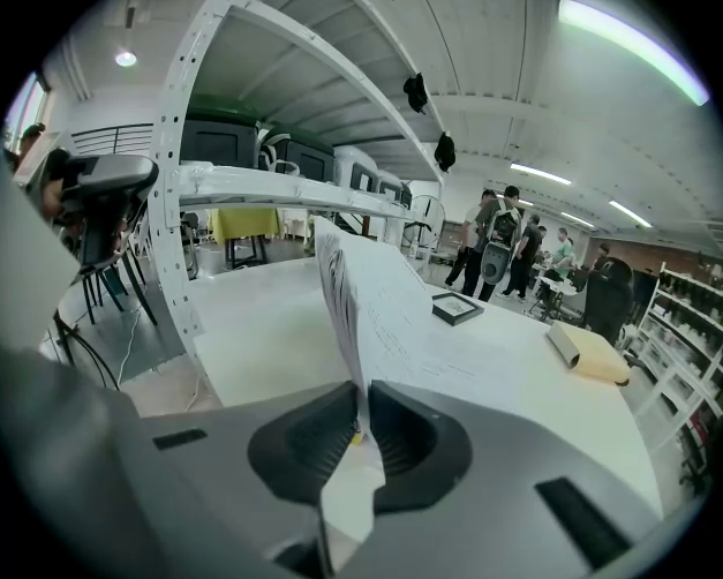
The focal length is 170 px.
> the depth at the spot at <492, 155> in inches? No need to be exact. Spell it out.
ninety-five inches
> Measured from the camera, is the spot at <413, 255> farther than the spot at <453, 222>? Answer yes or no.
no
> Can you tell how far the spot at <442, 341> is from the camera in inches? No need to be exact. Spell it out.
eleven inches
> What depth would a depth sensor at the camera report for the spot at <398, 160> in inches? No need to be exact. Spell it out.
forty-three inches
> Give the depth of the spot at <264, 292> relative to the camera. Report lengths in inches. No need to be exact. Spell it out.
twenty-five inches
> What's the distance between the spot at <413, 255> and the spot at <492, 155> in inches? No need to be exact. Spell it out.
one hundred twenty-nine inches
